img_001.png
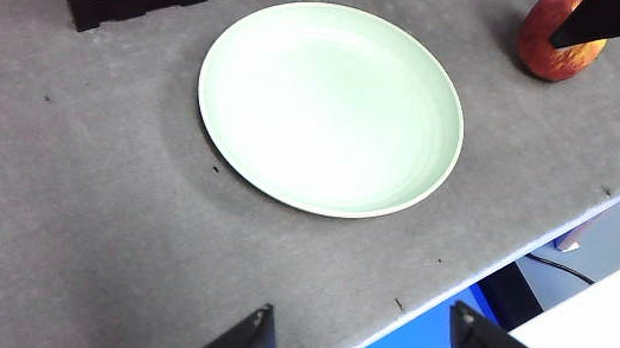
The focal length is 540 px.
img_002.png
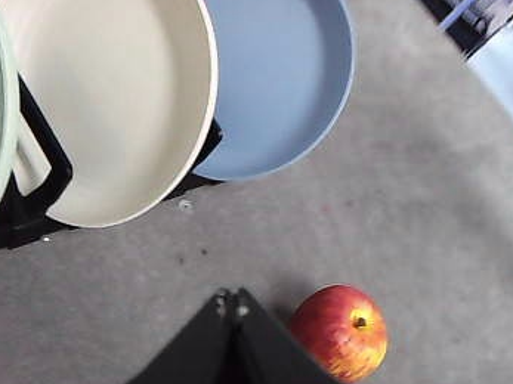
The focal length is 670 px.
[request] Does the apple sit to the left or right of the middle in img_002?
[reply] Right
